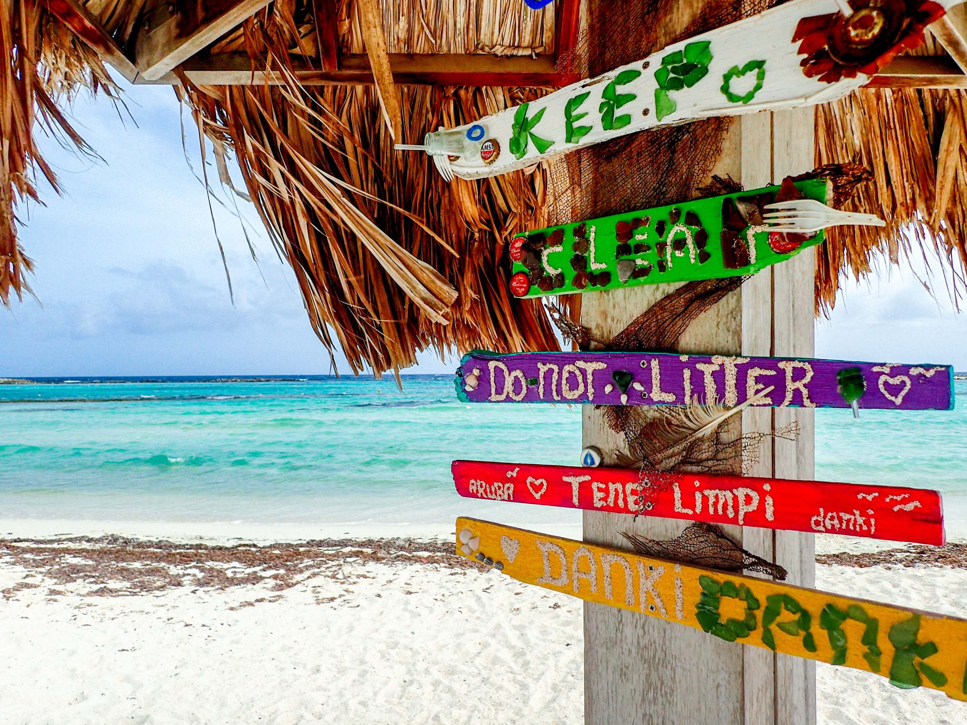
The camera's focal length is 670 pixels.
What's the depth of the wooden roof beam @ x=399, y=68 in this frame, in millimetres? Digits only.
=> 1456
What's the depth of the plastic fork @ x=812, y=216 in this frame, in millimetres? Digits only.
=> 816
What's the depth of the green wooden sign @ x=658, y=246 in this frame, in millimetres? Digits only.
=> 958
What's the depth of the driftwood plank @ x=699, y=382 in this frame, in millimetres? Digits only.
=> 913
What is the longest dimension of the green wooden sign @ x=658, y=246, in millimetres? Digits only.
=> 453
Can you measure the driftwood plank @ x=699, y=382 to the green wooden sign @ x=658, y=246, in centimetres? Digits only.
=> 20.2
